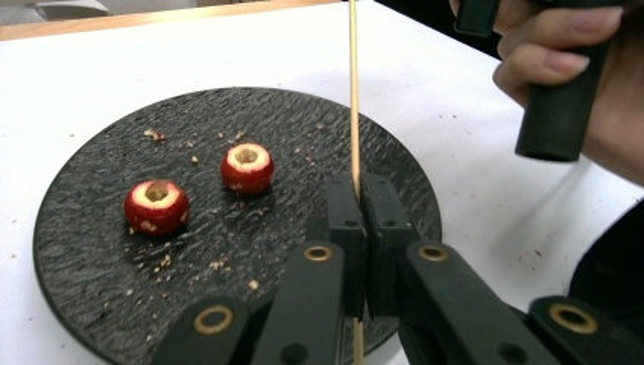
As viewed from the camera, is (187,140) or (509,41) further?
(187,140)

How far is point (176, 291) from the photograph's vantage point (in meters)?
0.146

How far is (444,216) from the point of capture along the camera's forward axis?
21.9cm

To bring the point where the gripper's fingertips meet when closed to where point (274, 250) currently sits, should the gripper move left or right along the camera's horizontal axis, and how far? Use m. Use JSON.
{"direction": "left", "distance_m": 0.035}

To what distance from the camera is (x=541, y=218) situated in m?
0.230

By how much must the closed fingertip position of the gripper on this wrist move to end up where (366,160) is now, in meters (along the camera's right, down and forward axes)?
(0.021, -0.023, 0.113)

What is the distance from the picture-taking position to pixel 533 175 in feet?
0.867

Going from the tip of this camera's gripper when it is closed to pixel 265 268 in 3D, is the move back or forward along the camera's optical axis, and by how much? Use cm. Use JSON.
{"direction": "forward", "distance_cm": 5.0}

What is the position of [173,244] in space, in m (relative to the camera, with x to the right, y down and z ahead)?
(-0.074, 0.031, 0.164)

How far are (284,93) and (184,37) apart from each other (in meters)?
0.178

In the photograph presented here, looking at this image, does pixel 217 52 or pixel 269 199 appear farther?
pixel 217 52

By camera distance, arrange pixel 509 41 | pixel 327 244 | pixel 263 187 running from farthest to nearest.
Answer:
pixel 263 187, pixel 509 41, pixel 327 244

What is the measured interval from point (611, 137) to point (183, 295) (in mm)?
194

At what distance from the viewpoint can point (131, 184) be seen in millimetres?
183

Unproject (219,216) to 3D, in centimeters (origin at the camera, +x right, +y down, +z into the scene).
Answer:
(-5.7, 1.9, 18.3)

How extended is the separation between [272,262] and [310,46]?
0.296 meters

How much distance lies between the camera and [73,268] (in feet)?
0.457

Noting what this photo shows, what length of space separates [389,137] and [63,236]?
19.6cm

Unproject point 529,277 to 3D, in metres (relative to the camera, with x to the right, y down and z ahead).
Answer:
(0.122, 0.056, 0.192)

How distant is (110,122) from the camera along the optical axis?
240 mm

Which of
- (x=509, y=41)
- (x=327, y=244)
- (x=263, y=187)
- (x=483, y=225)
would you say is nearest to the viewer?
(x=327, y=244)

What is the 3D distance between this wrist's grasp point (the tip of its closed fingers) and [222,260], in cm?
8.3

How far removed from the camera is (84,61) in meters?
0.294

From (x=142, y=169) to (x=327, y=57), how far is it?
24.8 centimetres

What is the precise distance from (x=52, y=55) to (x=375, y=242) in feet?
1.181

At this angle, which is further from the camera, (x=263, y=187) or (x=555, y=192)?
(x=555, y=192)

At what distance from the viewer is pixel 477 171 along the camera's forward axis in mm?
259
